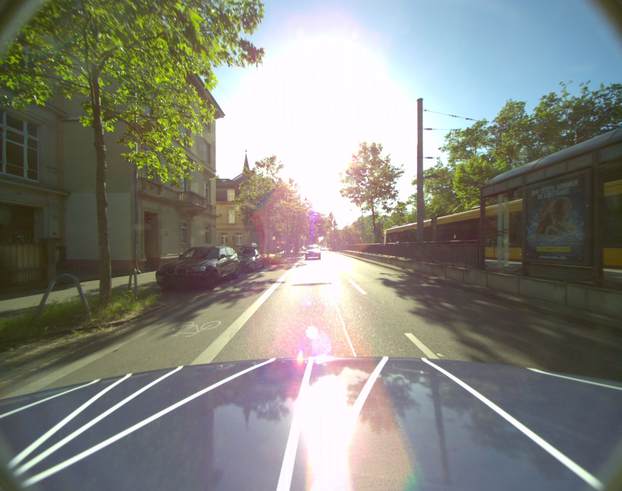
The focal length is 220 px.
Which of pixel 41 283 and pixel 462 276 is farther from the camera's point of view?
pixel 41 283

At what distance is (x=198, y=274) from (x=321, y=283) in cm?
455

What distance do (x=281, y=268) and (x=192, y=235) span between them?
758cm

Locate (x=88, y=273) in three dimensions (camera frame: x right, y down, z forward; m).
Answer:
(-11.61, 1.32, 11.31)

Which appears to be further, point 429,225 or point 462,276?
point 429,225

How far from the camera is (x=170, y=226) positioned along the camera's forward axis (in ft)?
48.4

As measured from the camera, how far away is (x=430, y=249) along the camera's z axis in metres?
9.80

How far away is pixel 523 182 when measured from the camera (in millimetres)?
5407

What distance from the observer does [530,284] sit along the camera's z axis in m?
5.08

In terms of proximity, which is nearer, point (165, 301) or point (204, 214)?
point (165, 301)

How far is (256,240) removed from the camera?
122 feet

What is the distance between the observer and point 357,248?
87.0ft

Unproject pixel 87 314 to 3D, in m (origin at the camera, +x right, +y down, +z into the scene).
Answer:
(-4.73, 1.41, 4.60)

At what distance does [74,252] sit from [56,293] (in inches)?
221

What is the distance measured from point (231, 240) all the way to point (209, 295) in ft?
90.1

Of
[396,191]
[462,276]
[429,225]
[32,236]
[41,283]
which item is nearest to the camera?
[462,276]

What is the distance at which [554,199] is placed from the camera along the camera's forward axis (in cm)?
469

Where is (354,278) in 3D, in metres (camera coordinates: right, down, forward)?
(1.89, 1.36, 9.69)

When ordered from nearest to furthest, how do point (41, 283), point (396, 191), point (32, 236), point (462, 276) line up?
point (462, 276) < point (41, 283) < point (32, 236) < point (396, 191)

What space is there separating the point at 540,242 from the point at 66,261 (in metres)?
19.5

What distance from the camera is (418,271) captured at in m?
10.3

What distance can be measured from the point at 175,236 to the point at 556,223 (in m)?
18.2

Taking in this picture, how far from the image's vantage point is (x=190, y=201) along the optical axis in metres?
15.4
